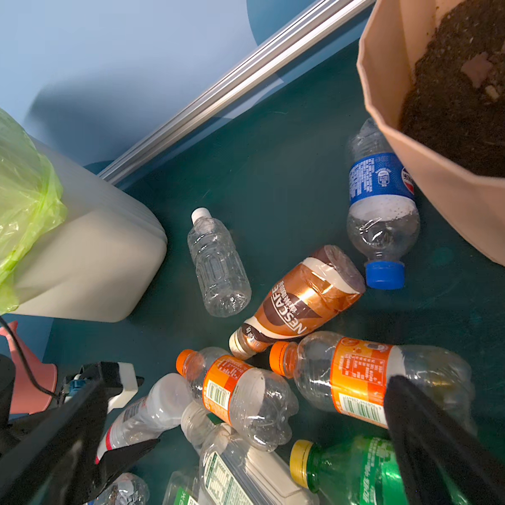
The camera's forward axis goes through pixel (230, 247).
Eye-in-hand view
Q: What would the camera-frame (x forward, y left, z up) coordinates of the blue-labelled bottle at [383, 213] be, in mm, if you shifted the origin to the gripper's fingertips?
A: [156, -133, 68]
